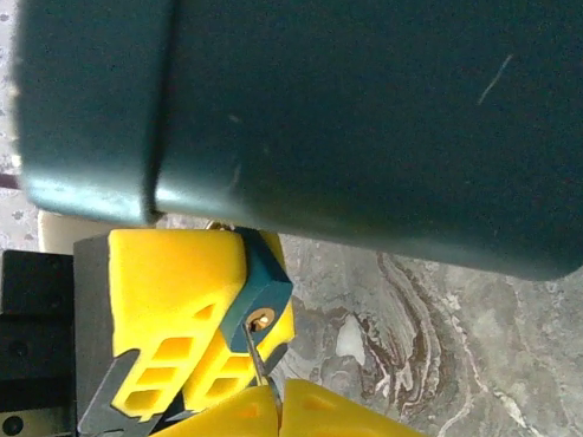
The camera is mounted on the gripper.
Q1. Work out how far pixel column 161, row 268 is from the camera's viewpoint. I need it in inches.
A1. 4.3 inches.

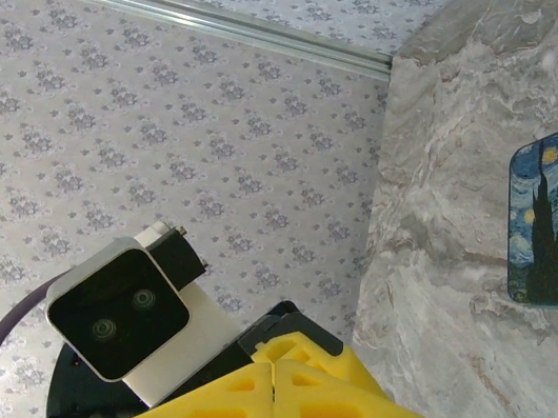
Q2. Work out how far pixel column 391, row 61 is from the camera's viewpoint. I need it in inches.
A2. 32.9 inches.

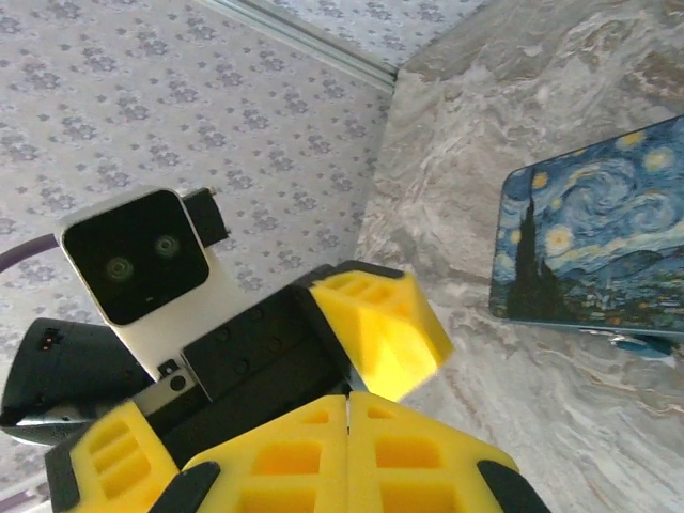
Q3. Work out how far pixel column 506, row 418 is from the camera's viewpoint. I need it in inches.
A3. 15.4 inches.

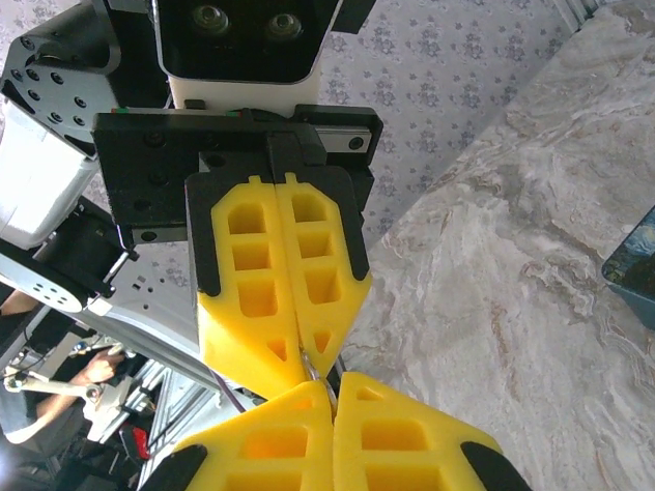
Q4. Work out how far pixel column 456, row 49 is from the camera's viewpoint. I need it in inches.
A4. 28.1 inches.

